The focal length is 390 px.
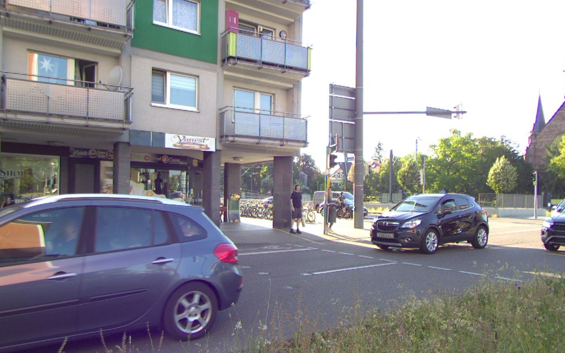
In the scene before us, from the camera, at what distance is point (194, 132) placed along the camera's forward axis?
573 inches

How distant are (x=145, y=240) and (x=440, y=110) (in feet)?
74.4

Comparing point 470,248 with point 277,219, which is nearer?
point 470,248

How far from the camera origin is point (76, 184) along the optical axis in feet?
47.8

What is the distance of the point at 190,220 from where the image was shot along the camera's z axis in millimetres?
4530

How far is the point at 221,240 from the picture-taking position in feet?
14.3

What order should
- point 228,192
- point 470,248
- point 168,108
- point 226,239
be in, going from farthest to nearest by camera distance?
point 228,192
point 168,108
point 470,248
point 226,239

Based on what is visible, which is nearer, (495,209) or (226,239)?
(226,239)

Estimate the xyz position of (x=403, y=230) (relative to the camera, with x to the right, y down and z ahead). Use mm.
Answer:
(3420, 1491, 11487)

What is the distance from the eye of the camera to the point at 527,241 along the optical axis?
13.6 meters

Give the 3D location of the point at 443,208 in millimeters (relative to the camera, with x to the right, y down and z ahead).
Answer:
(4695, 904, 11969)

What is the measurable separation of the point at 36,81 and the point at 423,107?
19.3 m

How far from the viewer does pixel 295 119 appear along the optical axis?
1617 cm

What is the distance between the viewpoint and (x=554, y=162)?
252 feet

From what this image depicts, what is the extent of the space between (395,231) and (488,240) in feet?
11.8

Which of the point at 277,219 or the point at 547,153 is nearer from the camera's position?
the point at 277,219

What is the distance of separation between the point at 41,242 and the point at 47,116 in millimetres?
9233

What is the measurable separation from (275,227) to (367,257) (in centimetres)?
693

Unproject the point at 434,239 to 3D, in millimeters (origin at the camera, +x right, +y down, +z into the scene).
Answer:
(4207, 1704, 11307)

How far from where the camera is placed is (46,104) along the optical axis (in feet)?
35.7

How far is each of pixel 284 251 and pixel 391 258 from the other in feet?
8.91

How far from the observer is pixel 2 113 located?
10396mm

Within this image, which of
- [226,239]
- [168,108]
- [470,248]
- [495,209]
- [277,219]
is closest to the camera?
[226,239]
